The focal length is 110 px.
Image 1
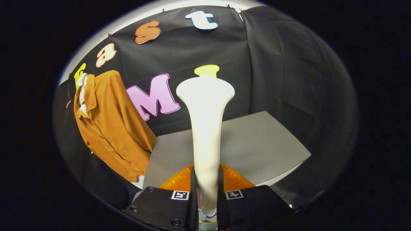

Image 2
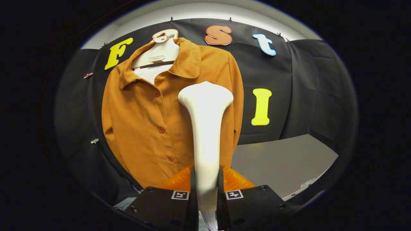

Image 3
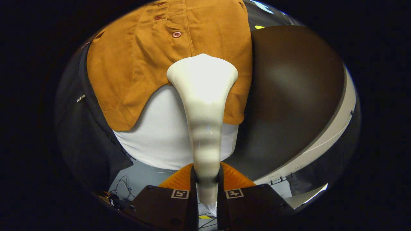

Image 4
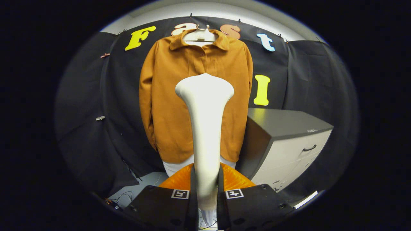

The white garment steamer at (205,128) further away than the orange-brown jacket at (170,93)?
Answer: No
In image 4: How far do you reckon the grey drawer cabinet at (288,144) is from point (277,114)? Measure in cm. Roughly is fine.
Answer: 23
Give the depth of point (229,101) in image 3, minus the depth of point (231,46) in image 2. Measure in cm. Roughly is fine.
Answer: -37
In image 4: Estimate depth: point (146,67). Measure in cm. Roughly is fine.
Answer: 30
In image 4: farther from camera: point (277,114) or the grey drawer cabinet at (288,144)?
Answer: point (277,114)
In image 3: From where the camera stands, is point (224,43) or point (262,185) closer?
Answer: point (262,185)
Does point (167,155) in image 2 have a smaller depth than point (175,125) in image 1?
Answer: Yes
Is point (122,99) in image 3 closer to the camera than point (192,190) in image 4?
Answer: No
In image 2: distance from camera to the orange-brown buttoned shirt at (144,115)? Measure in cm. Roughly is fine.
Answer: 23
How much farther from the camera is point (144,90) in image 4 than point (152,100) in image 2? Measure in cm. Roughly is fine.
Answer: 10
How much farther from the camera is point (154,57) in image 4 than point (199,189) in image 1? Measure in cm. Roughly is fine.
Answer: 19
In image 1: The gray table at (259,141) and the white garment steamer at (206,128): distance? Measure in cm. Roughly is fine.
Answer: 26
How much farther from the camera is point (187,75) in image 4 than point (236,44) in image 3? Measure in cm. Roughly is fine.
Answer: 21
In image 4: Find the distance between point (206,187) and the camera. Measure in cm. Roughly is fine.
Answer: 11
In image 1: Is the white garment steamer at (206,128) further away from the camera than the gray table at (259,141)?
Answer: No
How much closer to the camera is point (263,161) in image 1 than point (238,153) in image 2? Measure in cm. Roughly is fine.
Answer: 12
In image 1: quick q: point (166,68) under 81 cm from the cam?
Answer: Yes
